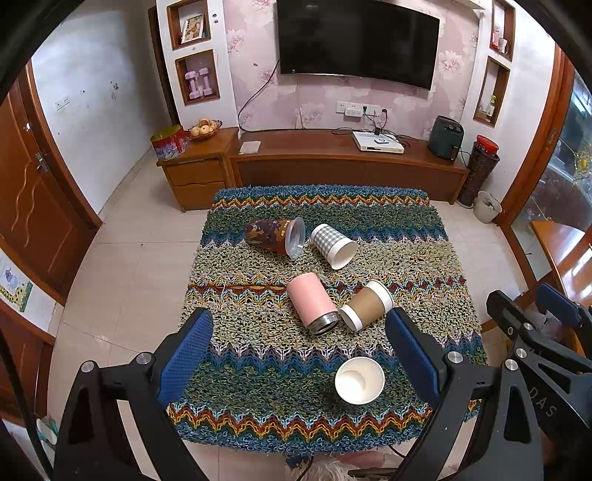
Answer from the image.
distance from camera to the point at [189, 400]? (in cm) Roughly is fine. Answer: 31
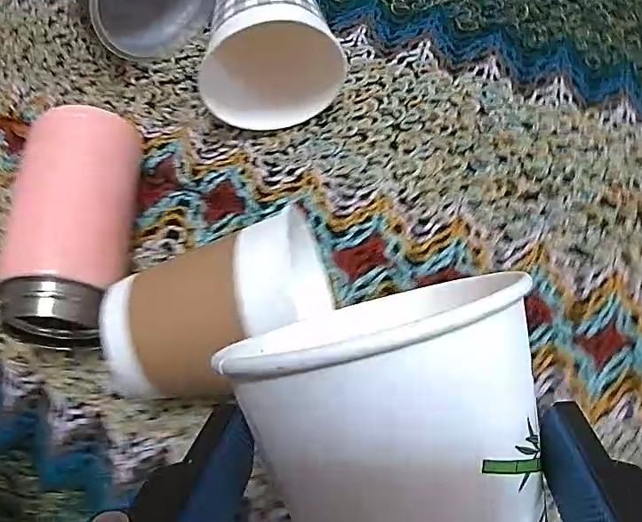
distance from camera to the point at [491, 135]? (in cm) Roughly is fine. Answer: 27
